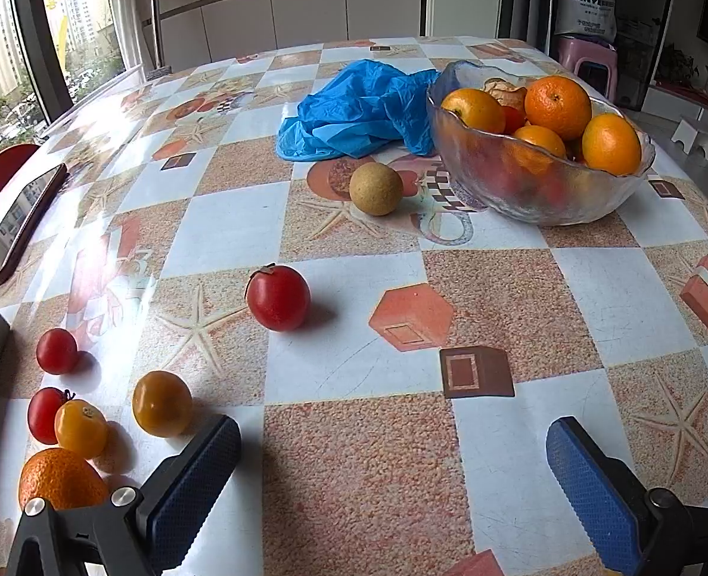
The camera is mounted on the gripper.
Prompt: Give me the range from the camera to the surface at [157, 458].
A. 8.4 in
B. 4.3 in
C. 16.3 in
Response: B. 4.3 in

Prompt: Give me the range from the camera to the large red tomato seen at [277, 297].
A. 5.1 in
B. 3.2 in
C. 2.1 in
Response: A. 5.1 in

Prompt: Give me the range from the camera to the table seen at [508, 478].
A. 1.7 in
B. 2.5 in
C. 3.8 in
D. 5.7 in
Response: C. 3.8 in

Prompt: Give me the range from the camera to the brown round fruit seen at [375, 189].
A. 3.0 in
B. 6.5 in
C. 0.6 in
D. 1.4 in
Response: B. 6.5 in

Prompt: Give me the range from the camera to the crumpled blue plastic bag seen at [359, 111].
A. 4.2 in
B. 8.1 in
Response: B. 8.1 in

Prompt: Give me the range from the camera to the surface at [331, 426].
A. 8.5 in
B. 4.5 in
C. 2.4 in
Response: B. 4.5 in

